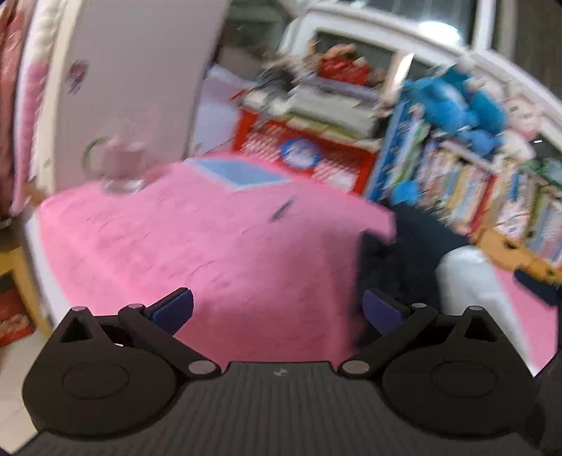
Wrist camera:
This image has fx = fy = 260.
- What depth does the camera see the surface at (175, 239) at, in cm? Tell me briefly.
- Roughly 27.2 cm.
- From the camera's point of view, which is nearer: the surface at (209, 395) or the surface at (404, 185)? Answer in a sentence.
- The surface at (209, 395) sits closer.
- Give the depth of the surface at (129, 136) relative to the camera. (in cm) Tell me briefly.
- Roughly 34.5 cm.
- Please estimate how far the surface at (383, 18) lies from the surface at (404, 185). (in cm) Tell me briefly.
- About 57.8 cm apart.
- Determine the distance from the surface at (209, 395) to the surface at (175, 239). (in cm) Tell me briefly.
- Around 24.5 cm.
